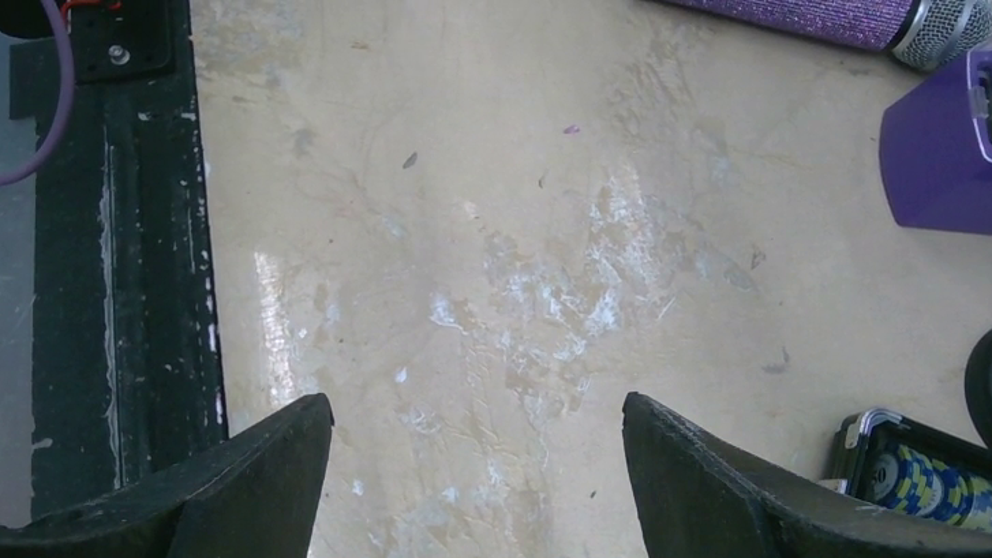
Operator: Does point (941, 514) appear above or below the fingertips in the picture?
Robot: below
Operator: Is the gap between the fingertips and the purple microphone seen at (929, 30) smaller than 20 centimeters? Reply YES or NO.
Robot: NO
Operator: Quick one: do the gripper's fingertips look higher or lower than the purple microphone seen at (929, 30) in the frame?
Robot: lower
